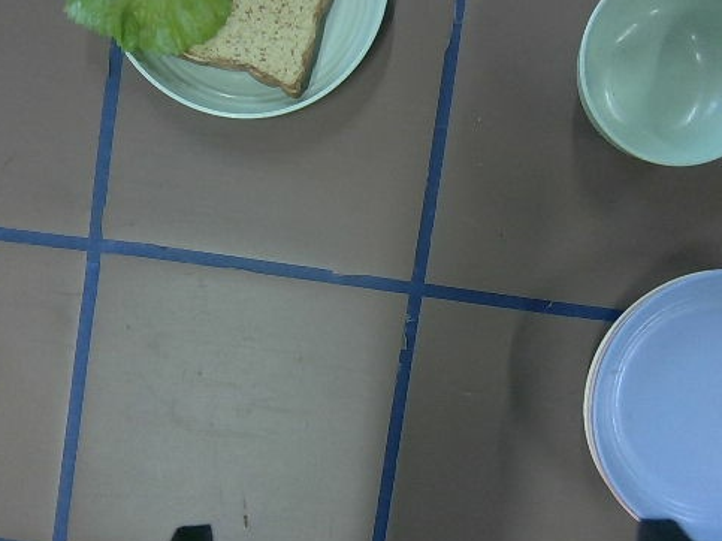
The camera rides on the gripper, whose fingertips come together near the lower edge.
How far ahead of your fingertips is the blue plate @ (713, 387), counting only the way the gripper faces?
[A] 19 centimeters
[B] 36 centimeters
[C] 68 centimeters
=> [B] 36 centimeters
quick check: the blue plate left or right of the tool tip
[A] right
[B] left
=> [A] right
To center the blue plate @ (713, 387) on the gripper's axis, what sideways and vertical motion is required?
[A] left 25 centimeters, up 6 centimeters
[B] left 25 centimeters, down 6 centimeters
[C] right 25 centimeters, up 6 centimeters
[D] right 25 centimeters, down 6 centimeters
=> [D] right 25 centimeters, down 6 centimeters
